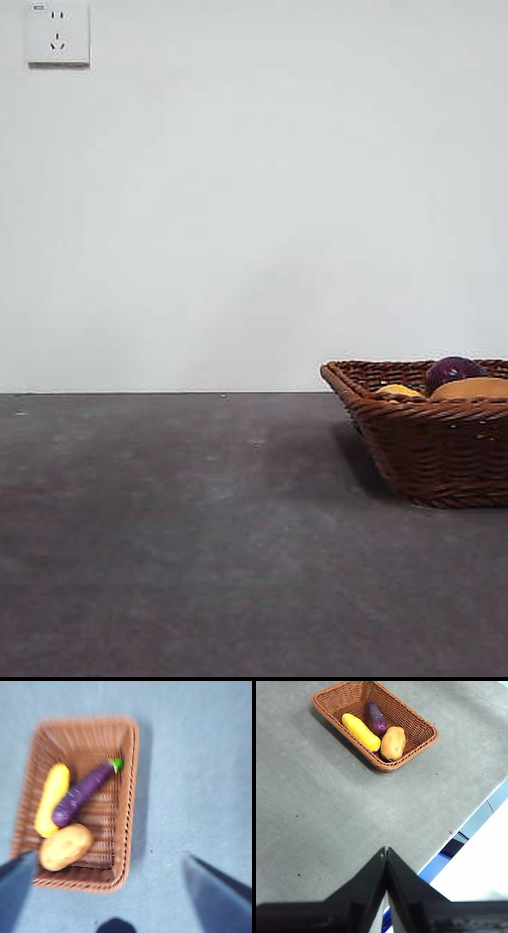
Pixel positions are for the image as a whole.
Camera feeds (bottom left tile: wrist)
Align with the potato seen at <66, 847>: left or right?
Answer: left
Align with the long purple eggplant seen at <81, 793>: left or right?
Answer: left
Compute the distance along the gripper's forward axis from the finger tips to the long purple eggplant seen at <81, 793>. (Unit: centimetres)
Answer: 25.0 cm
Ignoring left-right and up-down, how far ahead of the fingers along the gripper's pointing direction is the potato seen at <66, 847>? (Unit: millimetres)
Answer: 205 mm
